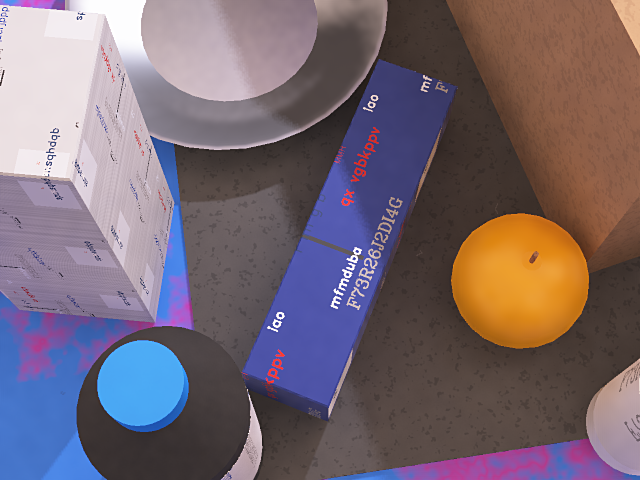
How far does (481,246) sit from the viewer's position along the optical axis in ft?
1.57

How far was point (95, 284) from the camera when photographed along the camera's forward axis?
0.47m

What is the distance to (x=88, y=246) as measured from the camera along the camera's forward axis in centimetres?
41.3

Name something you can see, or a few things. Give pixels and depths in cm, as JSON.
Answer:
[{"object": "bottle", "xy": [168, 410], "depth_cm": 34.0}]

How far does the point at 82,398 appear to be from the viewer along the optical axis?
388 mm

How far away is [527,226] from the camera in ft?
1.57

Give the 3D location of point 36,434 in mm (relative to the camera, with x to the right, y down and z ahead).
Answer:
(-144, 99, 503)

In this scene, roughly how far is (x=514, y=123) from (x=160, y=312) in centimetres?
21.7

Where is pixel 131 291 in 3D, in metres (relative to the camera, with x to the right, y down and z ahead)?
(-0.089, 0.024, 0.471)

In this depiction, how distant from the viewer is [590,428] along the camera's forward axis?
49.5 centimetres

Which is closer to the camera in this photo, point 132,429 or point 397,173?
point 132,429

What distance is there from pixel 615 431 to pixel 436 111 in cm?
18.4

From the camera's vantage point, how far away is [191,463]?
37.2 centimetres

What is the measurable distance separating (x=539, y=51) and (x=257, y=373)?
20.5 centimetres

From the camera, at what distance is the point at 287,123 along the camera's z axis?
1.768 feet

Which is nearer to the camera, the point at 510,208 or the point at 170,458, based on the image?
the point at 170,458

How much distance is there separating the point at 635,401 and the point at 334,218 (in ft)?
0.55

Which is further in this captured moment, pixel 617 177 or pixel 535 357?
pixel 535 357
